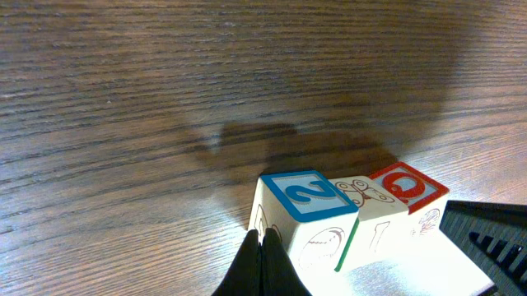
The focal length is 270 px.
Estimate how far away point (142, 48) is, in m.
0.073
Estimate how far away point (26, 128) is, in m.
0.069
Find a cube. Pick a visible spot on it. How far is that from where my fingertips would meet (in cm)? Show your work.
Where the fingertips would meet: pixel (261, 243), depth ≈ 9.5 cm
Cube: pixel (300, 206), depth ≈ 9.5 cm
Ahead = object depth − fingertip depth = 9.5 − 9.5 = 0.0 cm
Right of the fingertips ≈ 1.4 cm
Down from the fingertips ≈ -1.3 cm
Distance = √(ahead² + right² + down²) = √(0.0² + 1.4² + (-1.3)²) = 1.9 cm
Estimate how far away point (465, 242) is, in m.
0.137
